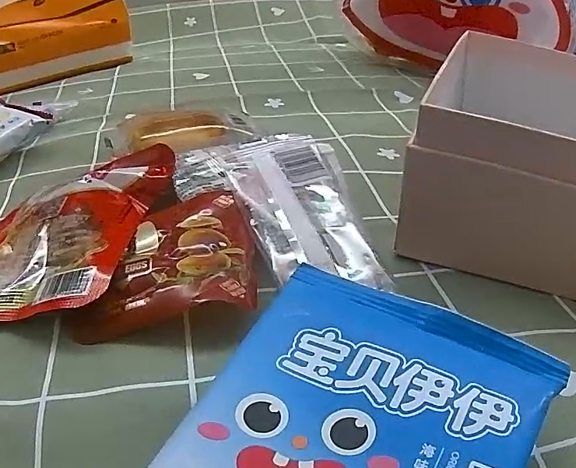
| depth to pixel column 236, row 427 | 12 cm |
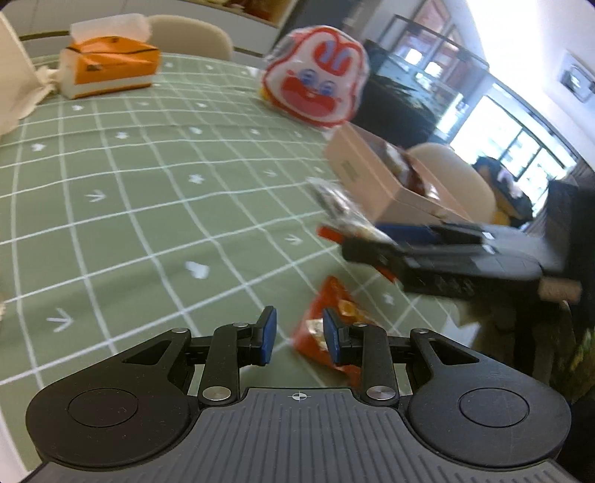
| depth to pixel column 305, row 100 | 52 cm |
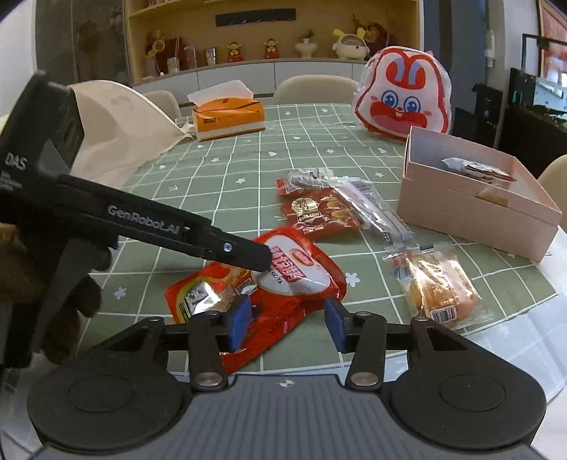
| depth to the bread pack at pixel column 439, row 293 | 17 cm |
